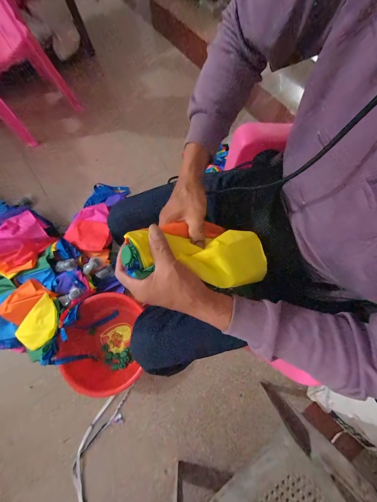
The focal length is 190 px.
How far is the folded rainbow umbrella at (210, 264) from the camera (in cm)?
28.8
